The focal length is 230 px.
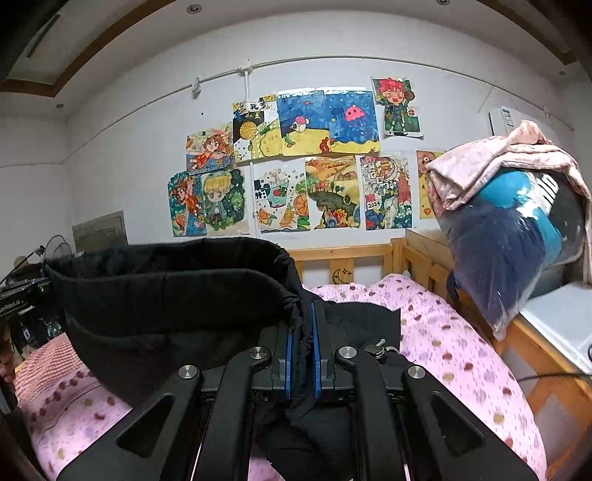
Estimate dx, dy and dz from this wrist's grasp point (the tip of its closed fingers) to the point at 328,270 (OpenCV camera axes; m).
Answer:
(0.154, 0.069, 1.024)

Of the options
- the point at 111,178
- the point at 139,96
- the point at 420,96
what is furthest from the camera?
the point at 111,178

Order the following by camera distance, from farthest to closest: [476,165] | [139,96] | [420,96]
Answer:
[139,96] → [420,96] → [476,165]

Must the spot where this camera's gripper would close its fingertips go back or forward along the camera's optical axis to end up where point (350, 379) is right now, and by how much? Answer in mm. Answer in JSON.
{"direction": "back", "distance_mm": 61}

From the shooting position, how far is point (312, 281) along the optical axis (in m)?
1.175

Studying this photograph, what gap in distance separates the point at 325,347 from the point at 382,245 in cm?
106.3

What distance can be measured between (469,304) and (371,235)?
2.383 feet

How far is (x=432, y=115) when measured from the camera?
0.930 meters

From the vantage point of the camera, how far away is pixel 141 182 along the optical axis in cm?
118.8

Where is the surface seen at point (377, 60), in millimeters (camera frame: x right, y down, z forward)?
(448, -1061, 891)

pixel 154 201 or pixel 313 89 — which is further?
pixel 154 201

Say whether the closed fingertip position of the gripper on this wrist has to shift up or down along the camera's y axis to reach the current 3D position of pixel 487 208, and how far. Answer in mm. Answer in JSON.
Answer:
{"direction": "up", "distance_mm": 117}

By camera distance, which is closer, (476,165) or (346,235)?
(476,165)

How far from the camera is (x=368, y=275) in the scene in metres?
1.135

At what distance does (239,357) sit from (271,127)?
1182 millimetres

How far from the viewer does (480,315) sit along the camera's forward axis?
1.256ft

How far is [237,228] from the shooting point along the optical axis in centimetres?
118.2

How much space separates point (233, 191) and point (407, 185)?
906 millimetres

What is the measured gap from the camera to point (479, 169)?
338 mm

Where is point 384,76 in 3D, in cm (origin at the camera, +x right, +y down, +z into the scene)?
(47.3, -95.1, 91.2)

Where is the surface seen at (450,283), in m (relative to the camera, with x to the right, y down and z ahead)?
(0.374, 0.084, 0.463)

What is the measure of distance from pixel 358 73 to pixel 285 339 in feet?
4.398

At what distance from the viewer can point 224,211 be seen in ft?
3.834

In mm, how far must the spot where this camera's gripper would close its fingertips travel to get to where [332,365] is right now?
57

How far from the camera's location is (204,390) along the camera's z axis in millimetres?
62

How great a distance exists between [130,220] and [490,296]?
182.2 cm
